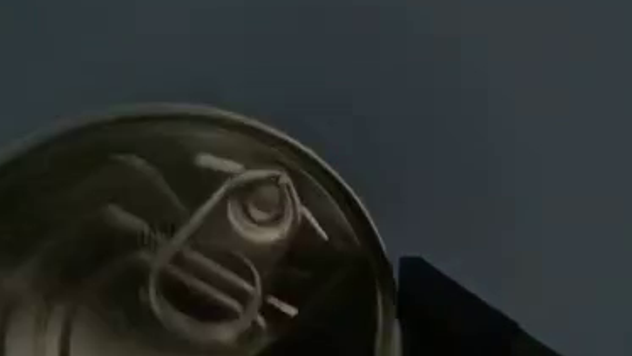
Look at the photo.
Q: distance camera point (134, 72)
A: Around 4.8 inches.
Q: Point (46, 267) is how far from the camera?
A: Point (46, 267) sits about 4.5 inches away.
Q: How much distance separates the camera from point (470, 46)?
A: It's about 4.7 inches away.
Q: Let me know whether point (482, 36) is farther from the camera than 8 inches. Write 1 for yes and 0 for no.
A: 0
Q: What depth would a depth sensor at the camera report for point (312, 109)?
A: About 4.8 inches from the camera.
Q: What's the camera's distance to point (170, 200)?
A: Depth: 4.5 inches.
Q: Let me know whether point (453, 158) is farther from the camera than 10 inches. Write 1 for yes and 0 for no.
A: 0
